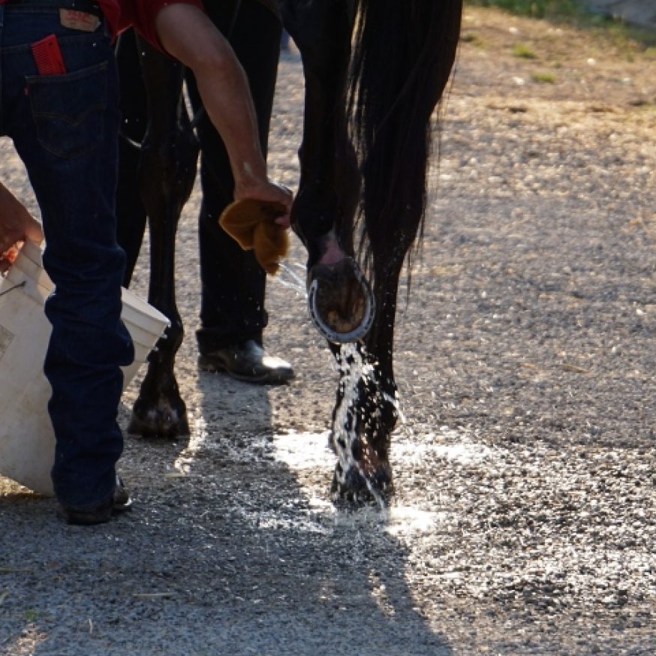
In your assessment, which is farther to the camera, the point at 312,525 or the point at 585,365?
the point at 585,365

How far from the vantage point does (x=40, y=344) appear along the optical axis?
631 centimetres

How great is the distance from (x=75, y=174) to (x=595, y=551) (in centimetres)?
135

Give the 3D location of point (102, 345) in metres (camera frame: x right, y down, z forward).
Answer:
(-0.45, 0.04, 5.87)

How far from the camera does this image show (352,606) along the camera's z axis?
5454 mm

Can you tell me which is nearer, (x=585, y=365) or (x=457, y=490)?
(x=457, y=490)

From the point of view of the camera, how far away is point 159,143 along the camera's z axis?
7.33 metres

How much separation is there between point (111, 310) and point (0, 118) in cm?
50

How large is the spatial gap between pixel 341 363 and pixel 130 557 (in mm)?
1119

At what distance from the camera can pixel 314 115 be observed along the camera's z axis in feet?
20.7

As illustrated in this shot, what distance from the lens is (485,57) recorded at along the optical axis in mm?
17317

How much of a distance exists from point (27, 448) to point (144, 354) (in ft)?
1.14

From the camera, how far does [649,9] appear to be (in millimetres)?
20182

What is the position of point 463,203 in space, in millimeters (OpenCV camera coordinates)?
(548, -502, 11792)

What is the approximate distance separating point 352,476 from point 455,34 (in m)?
1.02

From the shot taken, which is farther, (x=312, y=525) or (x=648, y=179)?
(x=648, y=179)

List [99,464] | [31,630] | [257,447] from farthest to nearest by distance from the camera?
[257,447]
[99,464]
[31,630]

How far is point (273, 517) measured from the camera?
6336mm

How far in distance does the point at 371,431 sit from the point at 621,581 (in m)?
1.06

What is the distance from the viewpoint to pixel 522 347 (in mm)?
8683

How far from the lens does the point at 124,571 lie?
5.63 m

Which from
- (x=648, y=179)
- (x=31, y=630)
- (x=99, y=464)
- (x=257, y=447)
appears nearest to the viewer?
(x=31, y=630)

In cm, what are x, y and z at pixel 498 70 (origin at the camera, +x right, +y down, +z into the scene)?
(97, -147, 1663)
